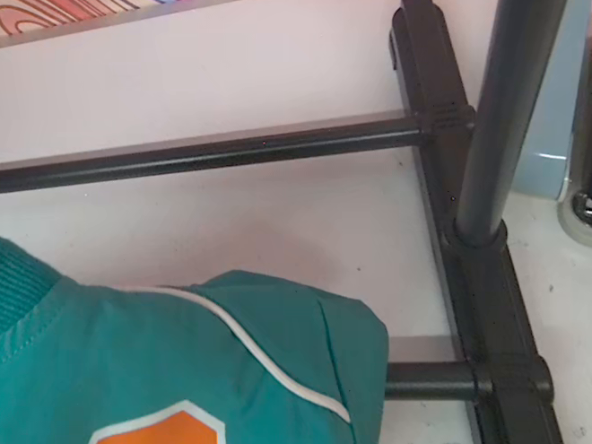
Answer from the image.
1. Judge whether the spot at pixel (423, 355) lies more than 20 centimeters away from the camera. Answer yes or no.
yes
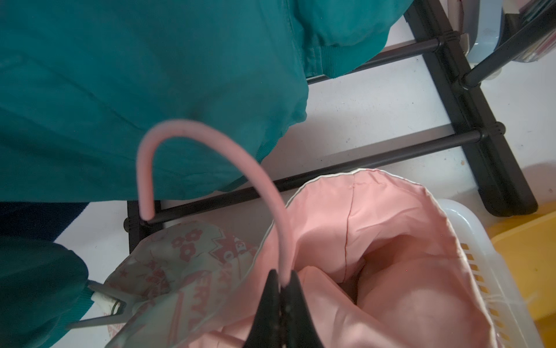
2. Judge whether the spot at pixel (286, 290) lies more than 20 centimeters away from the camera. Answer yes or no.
no
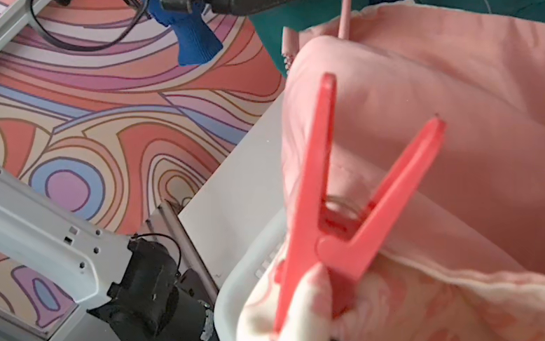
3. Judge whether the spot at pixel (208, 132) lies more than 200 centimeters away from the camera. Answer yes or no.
no
